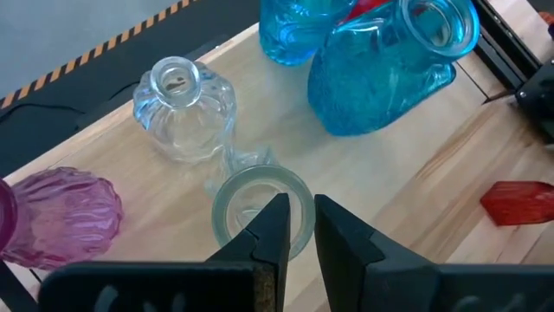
[request] How far does the camera sit from the pink vase at pixel (60, 216)? Use a full sentence.
[reply] The distance between the lens and the pink vase at pixel (60, 216) is 14.1 centimetres.
[request] Which one is more in the foreground, the spot at pixel (90, 90) or the spot at pixel (257, 112)? Use a full sentence.
[reply] Between the spot at pixel (257, 112) and the spot at pixel (90, 90), the nearer to the camera turns out to be the spot at pixel (257, 112).
[request] Quick one: depth of the spot at pixel (273, 48)? Use a full sentence.
[reply] The distance between the lens and the spot at pixel (273, 48) is 23.6 centimetres.
[request] If you stretched a string from the spot at pixel (273, 48) straight to the pink vase at pixel (60, 216), how long would it be? Use a full sentence.
[reply] The Euclidean distance from the spot at pixel (273, 48) to the pink vase at pixel (60, 216) measures 18.8 centimetres.
[request] Give me the range from the camera to the spot at pixel (381, 93). Use a full sentence.
[reply] The spot at pixel (381, 93) sits 16.6 centimetres from the camera.
